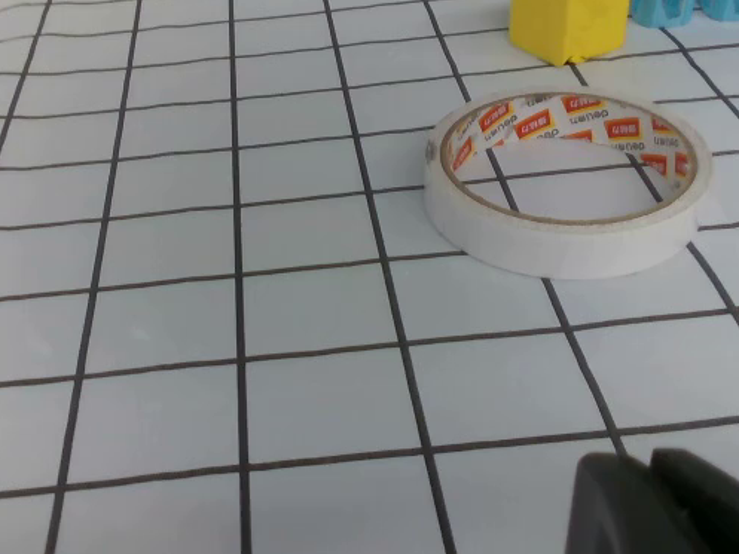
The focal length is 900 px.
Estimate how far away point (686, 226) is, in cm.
31.5
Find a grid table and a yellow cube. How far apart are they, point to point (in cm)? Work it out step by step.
Grid table: at (191, 367), depth ~ 29.3 cm
Yellow cube: at (571, 5), depth ~ 41.7 cm
Difference in the image plane ~ 22.3 cm
Depth difference = 41.7 - 29.3 = 12.4 cm
Distance = sqrt(difference in the image plane**2 + depth difference**2) = sqrt(22.3**2 + 12.4**2) = 25.5 cm
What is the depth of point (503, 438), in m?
0.26
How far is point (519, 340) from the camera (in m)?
0.29
